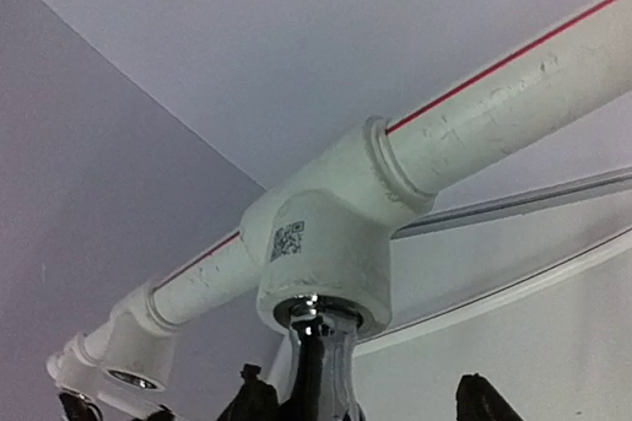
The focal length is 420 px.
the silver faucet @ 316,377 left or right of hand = left
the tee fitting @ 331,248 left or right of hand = left
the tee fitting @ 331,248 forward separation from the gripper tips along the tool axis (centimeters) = 3.4
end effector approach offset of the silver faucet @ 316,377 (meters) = 0.007
